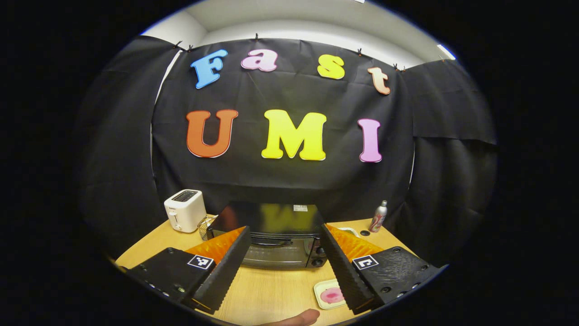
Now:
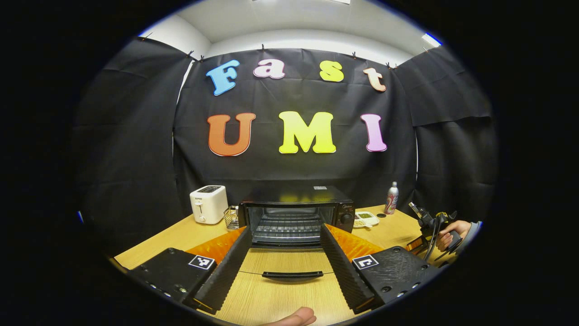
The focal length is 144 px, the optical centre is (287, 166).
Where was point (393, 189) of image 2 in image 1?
[382, 208]
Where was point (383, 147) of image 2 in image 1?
[378, 158]
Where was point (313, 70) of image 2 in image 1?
[310, 64]
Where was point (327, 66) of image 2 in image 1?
[327, 61]
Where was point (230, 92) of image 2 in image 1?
[213, 85]
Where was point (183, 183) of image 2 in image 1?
[162, 183]
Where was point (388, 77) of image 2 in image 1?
[394, 80]
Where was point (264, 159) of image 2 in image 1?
[245, 163]
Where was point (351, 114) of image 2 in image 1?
[347, 118]
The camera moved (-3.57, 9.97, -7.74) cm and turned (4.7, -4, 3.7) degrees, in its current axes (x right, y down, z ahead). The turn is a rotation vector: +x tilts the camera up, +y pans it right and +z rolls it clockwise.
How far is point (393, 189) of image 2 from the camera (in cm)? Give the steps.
In image 1: (382, 208)
Lens distortion: too large to triangulate
Estimated depth ≈ 52.9 cm
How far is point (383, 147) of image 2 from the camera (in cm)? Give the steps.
In image 1: (378, 158)
Lens distortion: too large to triangulate
Estimated depth ≈ 79.2 cm
